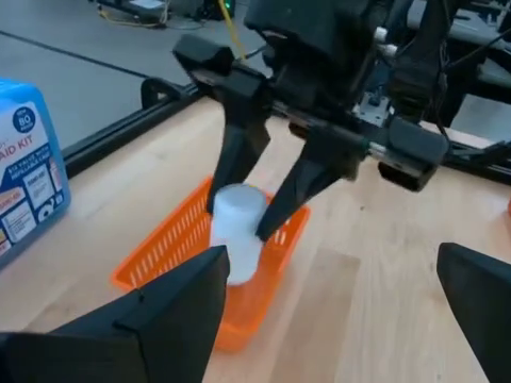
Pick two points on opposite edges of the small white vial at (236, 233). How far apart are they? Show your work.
Real span: about 6.6 cm
Opposite edges: (232, 284), (241, 183)
Span in pixels = sqrt((241 - 232)^2 + (284 - 183)^2) = 101 px
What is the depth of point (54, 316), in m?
0.273
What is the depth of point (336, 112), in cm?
21.2
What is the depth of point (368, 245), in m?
0.405
